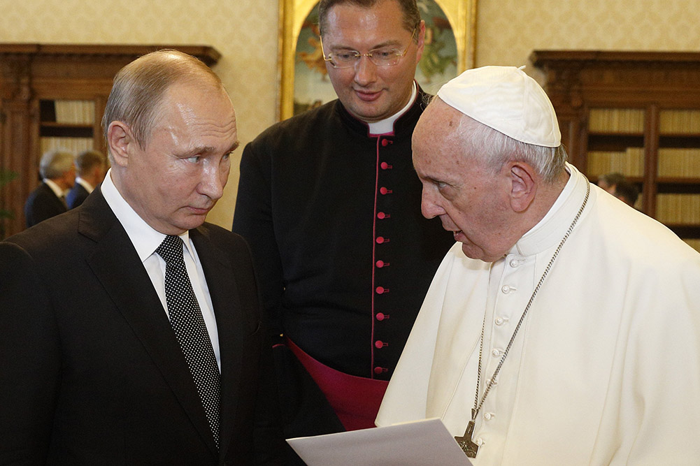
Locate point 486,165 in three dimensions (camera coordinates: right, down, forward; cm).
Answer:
(32, -16, 170)

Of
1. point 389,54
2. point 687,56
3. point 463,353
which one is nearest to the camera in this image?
point 463,353

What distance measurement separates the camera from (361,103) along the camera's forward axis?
2426 millimetres

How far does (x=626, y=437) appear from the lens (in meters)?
1.61

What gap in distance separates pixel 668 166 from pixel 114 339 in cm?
745

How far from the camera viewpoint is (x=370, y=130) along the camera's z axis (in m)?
2.62

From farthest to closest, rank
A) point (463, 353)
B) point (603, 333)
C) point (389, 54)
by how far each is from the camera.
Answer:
point (389, 54)
point (463, 353)
point (603, 333)

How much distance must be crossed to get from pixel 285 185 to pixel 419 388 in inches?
36.1

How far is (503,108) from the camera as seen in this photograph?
170cm

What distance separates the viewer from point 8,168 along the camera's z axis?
8.20 meters

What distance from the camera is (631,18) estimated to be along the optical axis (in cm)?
794

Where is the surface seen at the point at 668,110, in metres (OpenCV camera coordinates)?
(3.45, -1.33, 7.79)

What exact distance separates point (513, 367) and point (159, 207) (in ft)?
3.20

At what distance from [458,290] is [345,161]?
75 cm

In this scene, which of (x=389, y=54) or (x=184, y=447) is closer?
(x=184, y=447)

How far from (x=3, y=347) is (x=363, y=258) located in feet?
4.19

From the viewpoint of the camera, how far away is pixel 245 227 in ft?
8.64

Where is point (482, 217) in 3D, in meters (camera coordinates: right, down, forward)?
(0.33, -0.04, 1.76)

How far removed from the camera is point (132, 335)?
1.67 m

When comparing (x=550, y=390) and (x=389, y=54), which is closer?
(x=550, y=390)

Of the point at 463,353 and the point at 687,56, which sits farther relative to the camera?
the point at 687,56

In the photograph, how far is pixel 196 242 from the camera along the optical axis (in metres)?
1.98

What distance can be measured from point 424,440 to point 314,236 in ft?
3.78
